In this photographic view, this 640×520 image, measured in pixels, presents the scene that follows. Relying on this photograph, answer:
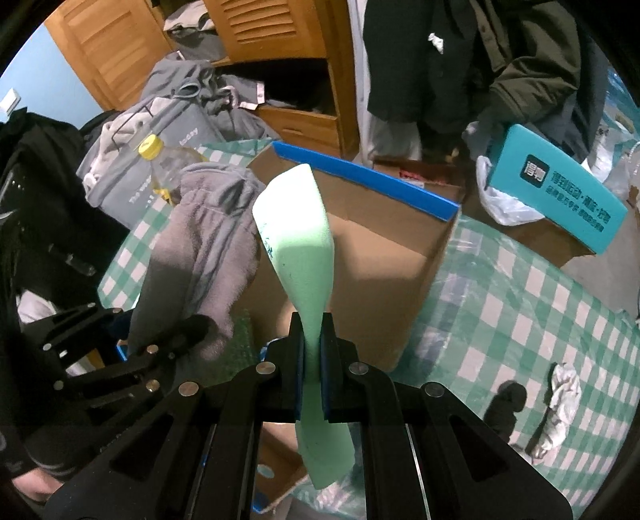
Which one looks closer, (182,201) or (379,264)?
(182,201)

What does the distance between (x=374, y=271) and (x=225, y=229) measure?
187mm

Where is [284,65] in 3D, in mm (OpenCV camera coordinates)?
(-104, -789, 775)

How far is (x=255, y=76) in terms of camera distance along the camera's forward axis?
2.519 feet

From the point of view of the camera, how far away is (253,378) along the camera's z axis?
0.072m

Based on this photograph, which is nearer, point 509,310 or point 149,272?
point 149,272

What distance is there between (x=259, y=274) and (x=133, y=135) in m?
0.421

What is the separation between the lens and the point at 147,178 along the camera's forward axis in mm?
435

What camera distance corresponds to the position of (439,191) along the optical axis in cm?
56.5

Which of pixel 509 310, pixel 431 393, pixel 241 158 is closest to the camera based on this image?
pixel 431 393

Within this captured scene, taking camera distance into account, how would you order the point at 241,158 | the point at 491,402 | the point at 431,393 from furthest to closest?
the point at 241,158 > the point at 491,402 > the point at 431,393

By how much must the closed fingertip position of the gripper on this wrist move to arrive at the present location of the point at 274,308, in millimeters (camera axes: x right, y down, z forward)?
(-44, 24, 165)

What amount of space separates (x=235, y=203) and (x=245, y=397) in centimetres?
12.9

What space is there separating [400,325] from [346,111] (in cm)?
63.8

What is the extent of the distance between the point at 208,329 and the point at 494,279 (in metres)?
0.305

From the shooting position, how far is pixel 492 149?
1.139ft

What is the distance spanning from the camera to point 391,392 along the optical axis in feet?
0.209

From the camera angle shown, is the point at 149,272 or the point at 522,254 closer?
the point at 149,272

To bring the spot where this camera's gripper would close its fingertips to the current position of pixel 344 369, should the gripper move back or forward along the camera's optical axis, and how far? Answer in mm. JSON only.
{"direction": "back", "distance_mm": 50}

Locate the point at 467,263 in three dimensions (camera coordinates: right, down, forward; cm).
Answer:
(18.8, 0.5, 25.2)

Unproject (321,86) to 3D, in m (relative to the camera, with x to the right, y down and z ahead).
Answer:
(0.053, -0.757, 0.895)

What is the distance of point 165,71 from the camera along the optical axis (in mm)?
518

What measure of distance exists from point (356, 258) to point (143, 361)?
252mm

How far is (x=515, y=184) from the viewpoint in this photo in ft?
1.022

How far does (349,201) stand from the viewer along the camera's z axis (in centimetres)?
27.9

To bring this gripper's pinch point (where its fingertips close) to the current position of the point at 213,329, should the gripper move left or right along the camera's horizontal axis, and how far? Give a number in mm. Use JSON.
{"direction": "left", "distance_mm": 66}

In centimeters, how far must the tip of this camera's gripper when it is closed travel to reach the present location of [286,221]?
5.8
